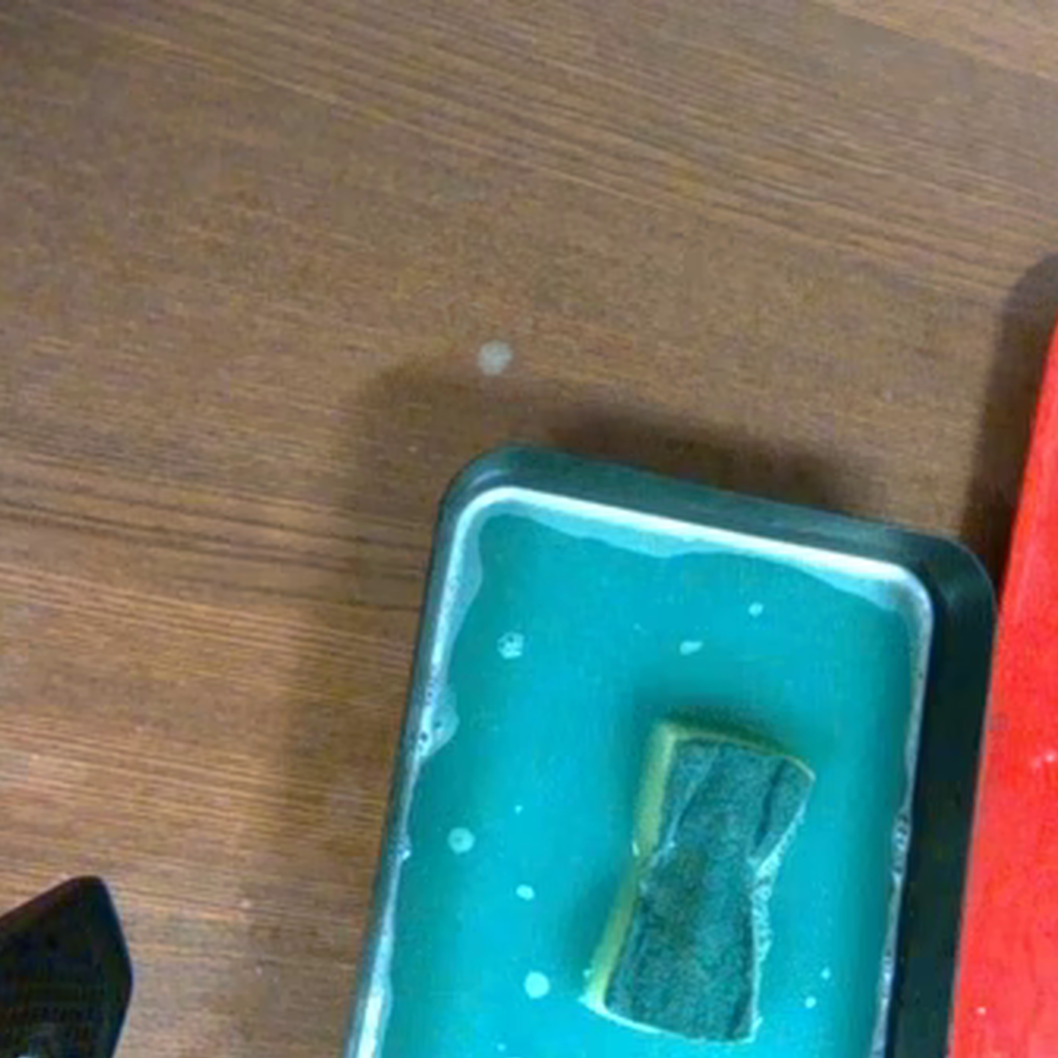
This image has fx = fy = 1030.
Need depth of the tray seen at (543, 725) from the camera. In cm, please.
33.8
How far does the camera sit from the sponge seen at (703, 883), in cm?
33.0
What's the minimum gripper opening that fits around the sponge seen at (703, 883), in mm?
48
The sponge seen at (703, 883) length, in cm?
9.6
